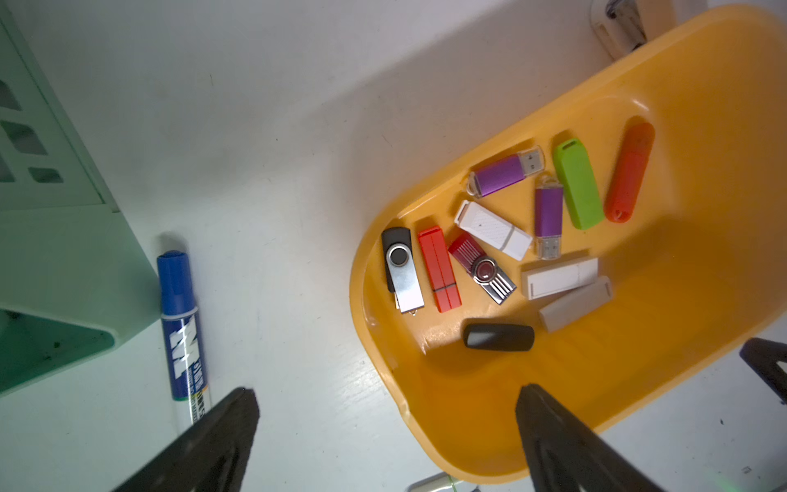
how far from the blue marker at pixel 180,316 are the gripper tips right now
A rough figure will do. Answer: 14 centimeters
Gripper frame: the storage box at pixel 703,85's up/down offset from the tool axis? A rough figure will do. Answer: Up: 9 centimeters
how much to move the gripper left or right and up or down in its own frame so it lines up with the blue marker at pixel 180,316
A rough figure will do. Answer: Left: 12 centimeters and down: 2 centimeters
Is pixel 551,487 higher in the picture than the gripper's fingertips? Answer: No
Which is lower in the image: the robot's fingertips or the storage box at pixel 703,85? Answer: The robot's fingertips
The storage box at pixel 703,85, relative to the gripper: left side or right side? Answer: Right
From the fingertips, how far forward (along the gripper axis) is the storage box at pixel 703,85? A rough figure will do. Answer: 11 centimeters
